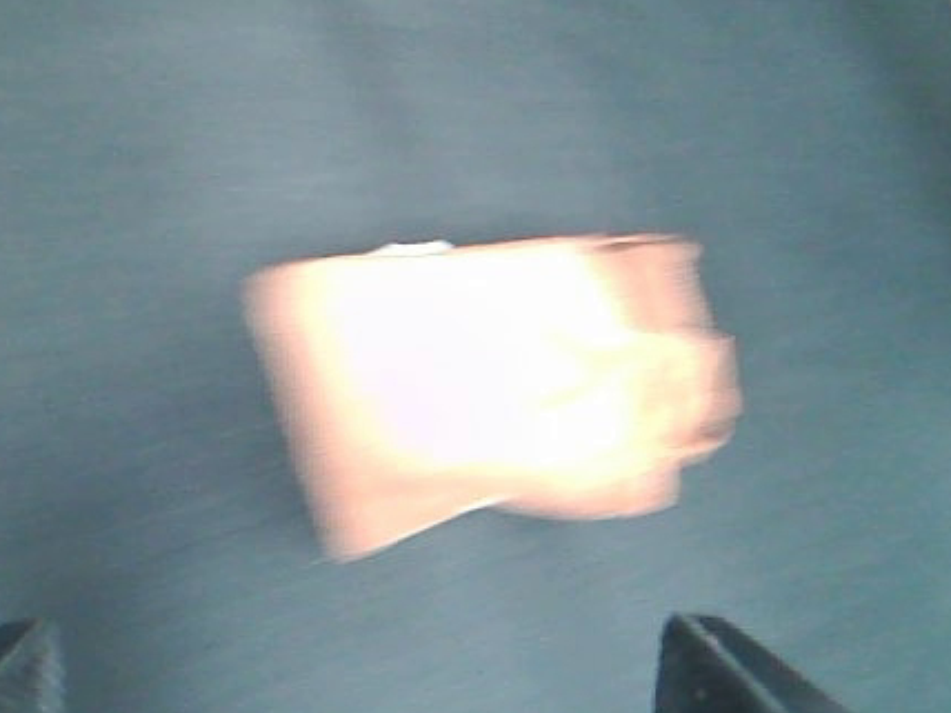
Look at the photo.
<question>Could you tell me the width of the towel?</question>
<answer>Roughly 11.3 centimeters</answer>
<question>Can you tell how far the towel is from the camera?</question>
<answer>Roughly 45.5 centimeters</answer>
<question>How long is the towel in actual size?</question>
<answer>Roughly 20.5 centimeters</answer>
